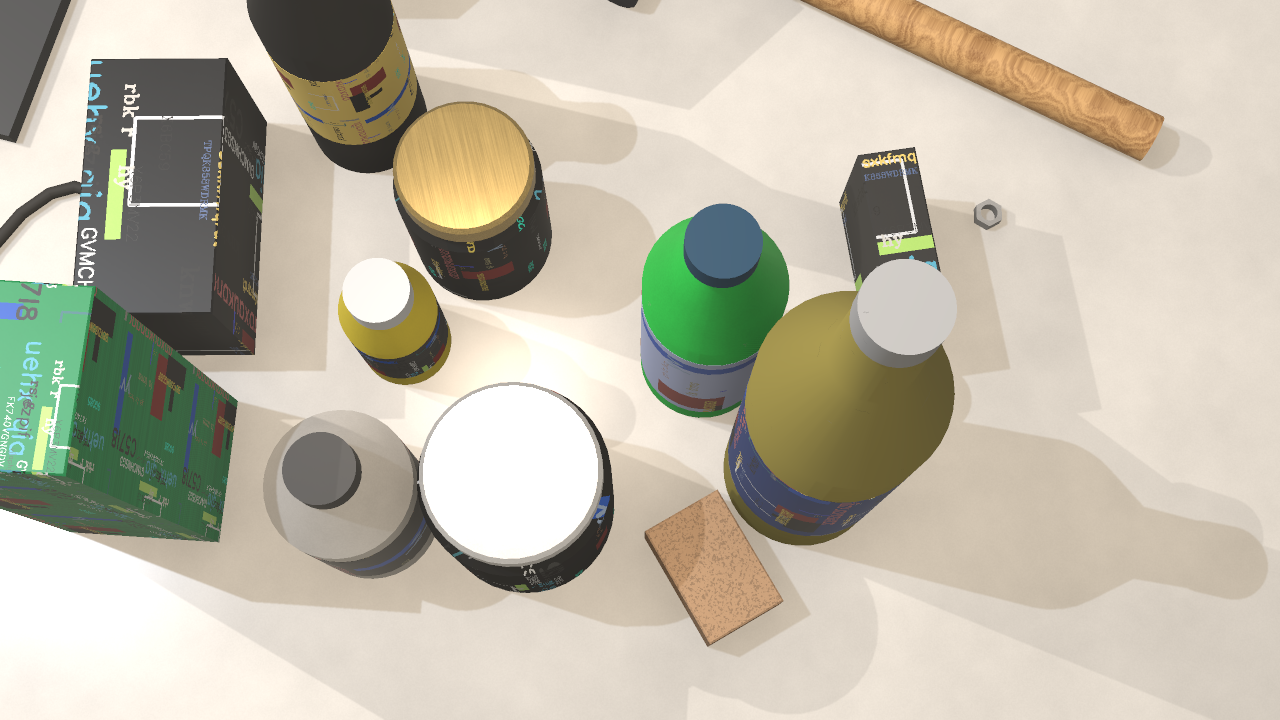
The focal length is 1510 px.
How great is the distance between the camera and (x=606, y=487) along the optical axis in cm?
65.0

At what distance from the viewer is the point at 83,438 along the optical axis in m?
0.552

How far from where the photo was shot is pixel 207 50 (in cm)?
79.8

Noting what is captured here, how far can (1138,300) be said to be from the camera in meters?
0.768

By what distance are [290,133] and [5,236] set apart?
152 mm

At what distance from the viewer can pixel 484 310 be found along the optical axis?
0.765 metres

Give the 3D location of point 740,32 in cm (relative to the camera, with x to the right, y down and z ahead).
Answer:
(5.3, -17.3, 80.1)

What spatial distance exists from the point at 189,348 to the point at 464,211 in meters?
0.175

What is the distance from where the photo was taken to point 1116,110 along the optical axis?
764 mm

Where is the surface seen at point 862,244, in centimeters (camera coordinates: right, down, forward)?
(10.8, -5.6, 73.4)

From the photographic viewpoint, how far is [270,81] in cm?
79.4

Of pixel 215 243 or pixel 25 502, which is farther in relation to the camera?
pixel 215 243

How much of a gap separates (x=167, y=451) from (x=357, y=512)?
0.090 metres

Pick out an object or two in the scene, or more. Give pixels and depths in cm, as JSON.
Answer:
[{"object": "jar", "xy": [517, 486], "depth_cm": 63.1}, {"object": "bottle", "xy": [843, 404], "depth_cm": 51.9}]

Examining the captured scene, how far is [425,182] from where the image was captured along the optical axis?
0.669 m

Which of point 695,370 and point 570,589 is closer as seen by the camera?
point 695,370

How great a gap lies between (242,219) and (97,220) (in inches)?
2.78
